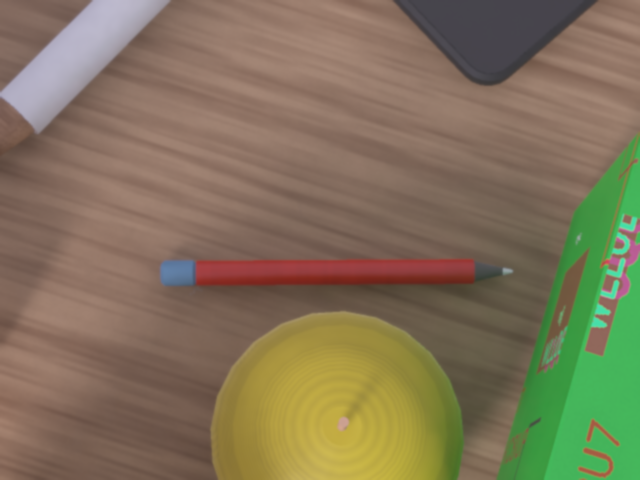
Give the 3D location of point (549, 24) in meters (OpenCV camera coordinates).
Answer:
(0.072, -0.068, 0.484)

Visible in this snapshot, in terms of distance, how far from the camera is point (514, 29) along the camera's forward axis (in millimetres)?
484

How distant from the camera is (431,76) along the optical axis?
19.21 inches

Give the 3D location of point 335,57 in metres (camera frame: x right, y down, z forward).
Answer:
(0.005, -0.058, 0.488)

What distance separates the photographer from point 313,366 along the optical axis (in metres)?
0.405

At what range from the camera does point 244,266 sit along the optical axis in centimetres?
46.5

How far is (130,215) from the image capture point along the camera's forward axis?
475 mm

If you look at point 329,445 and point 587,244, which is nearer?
point 329,445

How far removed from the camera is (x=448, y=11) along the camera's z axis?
0.484m

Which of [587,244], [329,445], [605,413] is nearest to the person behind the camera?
[605,413]

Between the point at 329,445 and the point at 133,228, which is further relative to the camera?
the point at 133,228

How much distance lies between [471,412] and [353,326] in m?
0.068

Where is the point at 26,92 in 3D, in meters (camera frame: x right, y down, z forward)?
(-0.089, -0.045, 0.465)

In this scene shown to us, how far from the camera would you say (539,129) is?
0.485 metres

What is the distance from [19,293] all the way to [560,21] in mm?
189

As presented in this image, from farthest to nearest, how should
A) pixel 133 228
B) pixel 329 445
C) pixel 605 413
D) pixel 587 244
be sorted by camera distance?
pixel 133 228
pixel 587 244
pixel 329 445
pixel 605 413

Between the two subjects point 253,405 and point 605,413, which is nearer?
point 605,413

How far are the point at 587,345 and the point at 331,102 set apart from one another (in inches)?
5.68

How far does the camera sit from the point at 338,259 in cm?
47.4

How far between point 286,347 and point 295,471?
3.4 cm

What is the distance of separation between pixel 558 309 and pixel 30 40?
186mm

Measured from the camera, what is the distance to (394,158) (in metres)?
0.482

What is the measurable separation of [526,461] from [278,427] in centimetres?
6.7
